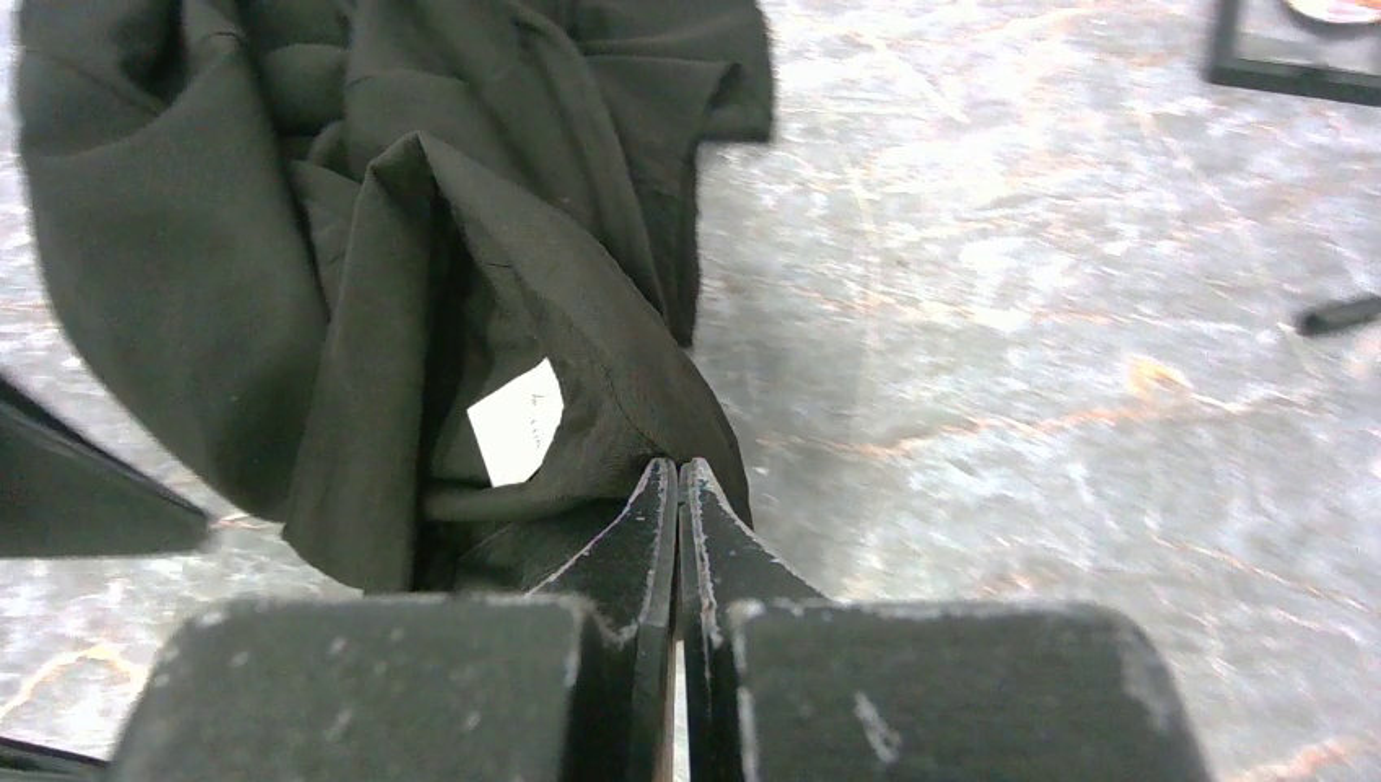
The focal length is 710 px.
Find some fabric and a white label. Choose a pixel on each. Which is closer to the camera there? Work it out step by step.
Fabric: at (246, 171), depth ~ 26.3 cm
White label: at (515, 416), depth ~ 20.2 cm
Comparison: 20.2 < 26.3
Closer: white label
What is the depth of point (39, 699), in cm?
28.7
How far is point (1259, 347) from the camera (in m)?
0.264
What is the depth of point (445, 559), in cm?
21.4
